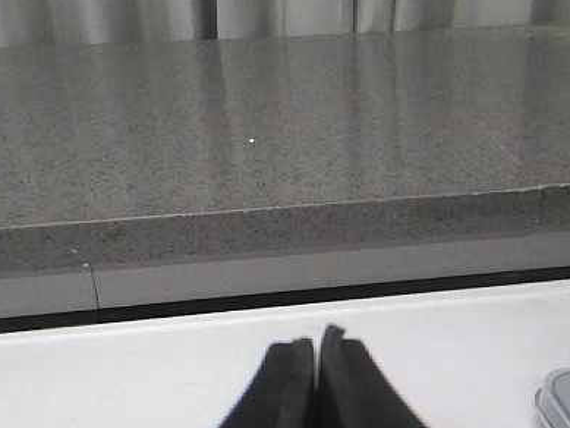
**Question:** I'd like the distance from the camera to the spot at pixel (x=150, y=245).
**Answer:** approx. 0.566 m

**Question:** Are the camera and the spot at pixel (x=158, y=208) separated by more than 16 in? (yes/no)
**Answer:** yes

